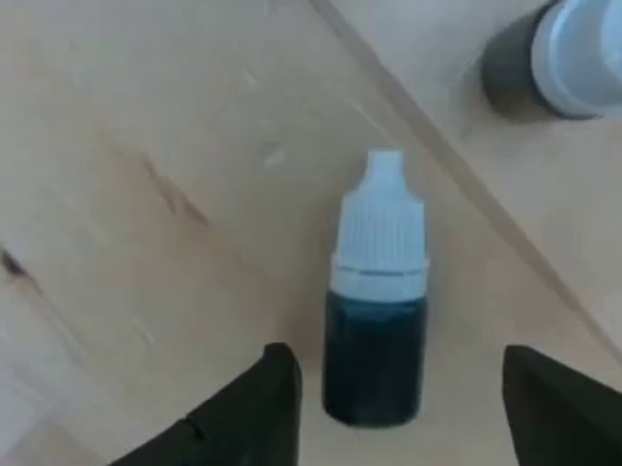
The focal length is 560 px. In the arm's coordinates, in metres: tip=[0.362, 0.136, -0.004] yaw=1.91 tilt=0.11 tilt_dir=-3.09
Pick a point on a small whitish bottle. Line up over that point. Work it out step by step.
Small whitish bottle: at (376, 310)
Spot straight below the gripper: (403, 365)
Offset right in the picture ~ -0.006 m
Offset up in the picture ~ 0.016 m
Picture right, in the arm's axes = (cos(yaw), sin(yaw)) = (cos(1.91), sin(1.91)) = (-0.333, 0.943)
Picture up, in the arm's axes = (-sin(yaw), cos(yaw)) = (-0.943, -0.333)
Move = offset right * picture right + offset up * picture up = -0.006 * (-0.333, 0.943) + 0.016 * (-0.943, -0.333) = (-0.013, -0.011) m
Target = tip + move = (0.362, 0.136) + (-0.013, -0.011) = (0.349, 0.125) m
Length of the move = sqrt((-0.013)**2 + (-0.011)**2) = 0.017 m
Lined up to begin with (within 0.02 m)? 0.017 < 0.02, so yes
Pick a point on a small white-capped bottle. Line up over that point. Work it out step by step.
Small white-capped bottle: at (612, 47)
Spot straight below the gripper: (403, 365)
Offset right in the picture ~ 0.019 m
Offset up in the picture ~ 0.055 m
Picture right, in the arm's axes = (cos(yaw), sin(yaw)) = (cos(1.91), sin(1.91)) = (-0.333, 0.943)
Picture up, in the arm's axes = (-sin(yaw), cos(yaw)) = (-0.943, -0.333)
Move = offset right * picture right + offset up * picture up = 0.019 * (-0.333, 0.943) + 0.055 * (-0.943, -0.333) = (-0.058, 0.000) m
Target = tip + move = (0.362, 0.136) + (-0.058, 0.000) = (0.304, 0.136) m
Length of the move = sqrt((-0.058)**2 + 0.000**2) = 0.058 m
Lined up to begin with (within 0.02 m)? 0.058 >= 0.02, so no
